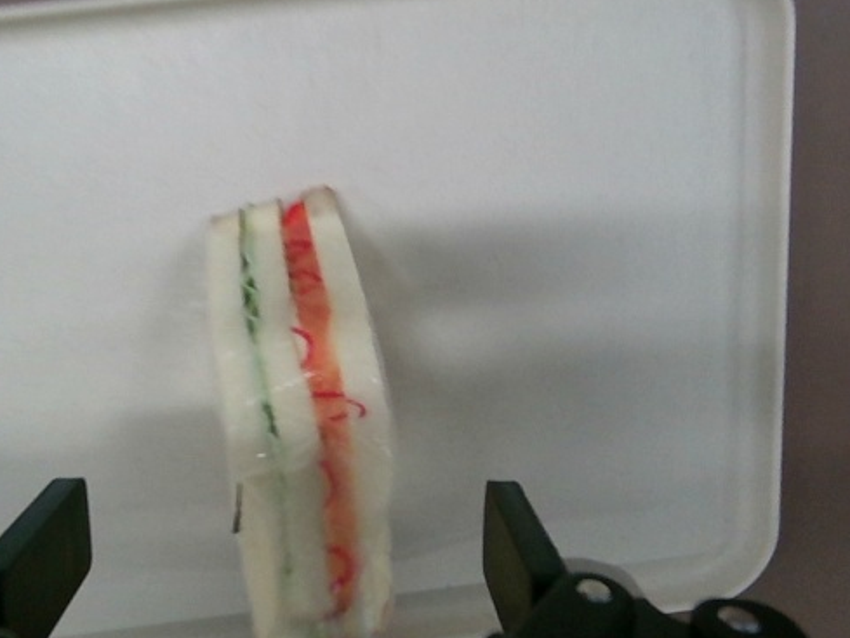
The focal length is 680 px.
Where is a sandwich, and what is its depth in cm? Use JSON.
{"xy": [303, 442], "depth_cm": 19.6}
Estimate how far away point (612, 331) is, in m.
0.268
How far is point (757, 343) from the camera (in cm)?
27.1
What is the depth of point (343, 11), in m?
0.239
